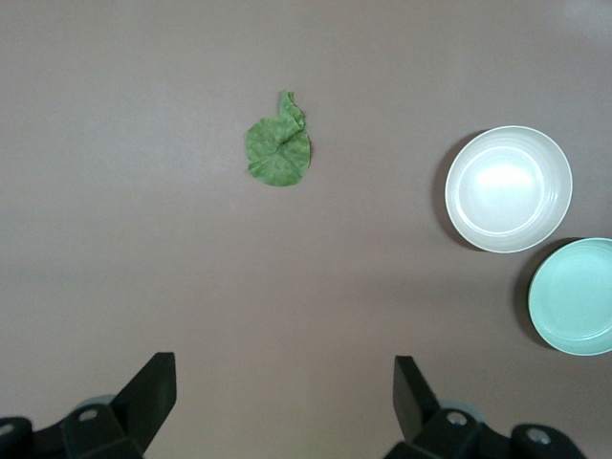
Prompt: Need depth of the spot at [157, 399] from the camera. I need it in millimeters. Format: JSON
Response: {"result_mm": 133}

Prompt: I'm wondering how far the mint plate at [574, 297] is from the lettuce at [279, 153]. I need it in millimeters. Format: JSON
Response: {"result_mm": 545}

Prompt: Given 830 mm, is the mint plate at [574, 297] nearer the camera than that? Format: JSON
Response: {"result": true}

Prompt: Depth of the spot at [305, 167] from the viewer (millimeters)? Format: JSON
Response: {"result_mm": 594}

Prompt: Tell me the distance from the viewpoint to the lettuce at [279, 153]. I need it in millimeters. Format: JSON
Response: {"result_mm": 589}

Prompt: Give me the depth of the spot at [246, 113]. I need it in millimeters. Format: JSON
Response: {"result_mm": 586}

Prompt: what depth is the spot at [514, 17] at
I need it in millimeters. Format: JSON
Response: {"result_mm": 562}

